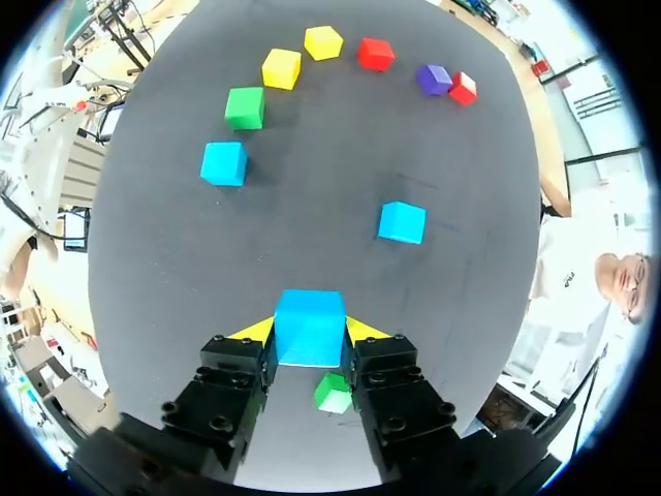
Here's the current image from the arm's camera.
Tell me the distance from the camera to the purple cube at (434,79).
17.1 cm.
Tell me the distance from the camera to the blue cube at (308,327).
8.3 cm.
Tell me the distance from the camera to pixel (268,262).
18.5 cm.
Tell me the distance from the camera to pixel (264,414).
19.1 cm.
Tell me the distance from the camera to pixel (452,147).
20.0 cm.
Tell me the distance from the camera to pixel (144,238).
17.1 cm.
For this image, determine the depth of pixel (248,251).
18.3 cm.
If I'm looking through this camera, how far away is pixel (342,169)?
18.9 cm.
